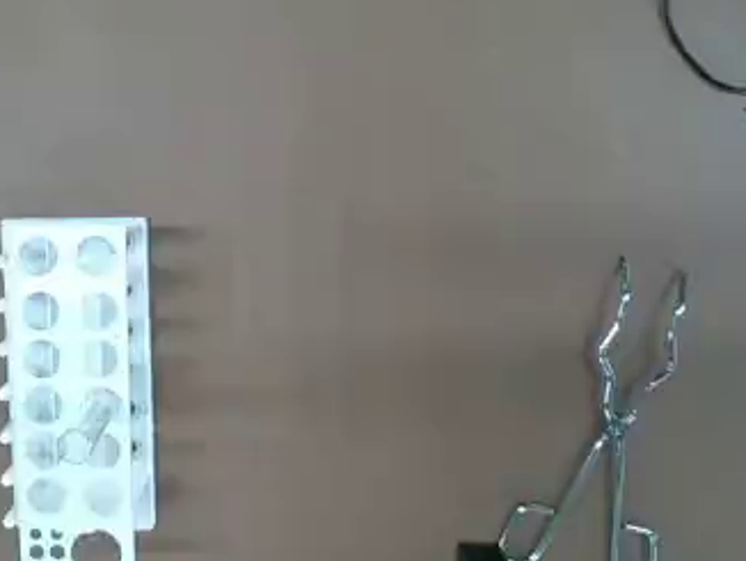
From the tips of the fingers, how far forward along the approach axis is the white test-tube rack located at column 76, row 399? 36 cm.
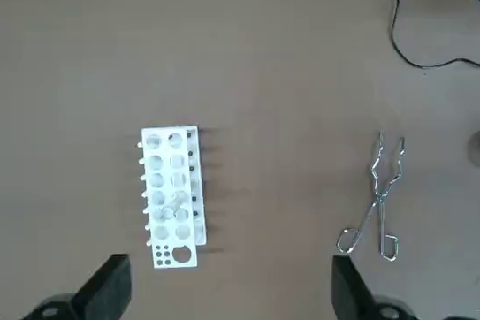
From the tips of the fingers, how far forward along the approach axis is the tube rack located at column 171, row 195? 37 cm.
